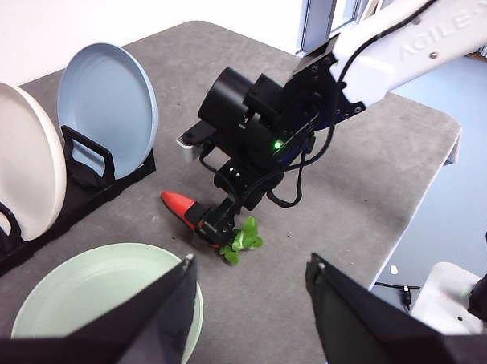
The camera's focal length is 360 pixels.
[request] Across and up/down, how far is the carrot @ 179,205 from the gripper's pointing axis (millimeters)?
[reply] left: 105, then down: 127
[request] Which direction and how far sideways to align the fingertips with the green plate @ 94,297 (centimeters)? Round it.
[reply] left: 19
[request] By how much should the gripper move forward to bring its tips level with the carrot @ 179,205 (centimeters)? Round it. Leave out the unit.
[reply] 37
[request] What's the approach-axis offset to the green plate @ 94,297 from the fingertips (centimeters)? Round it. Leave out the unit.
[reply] 25
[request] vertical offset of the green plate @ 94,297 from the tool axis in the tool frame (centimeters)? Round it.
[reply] down: 20
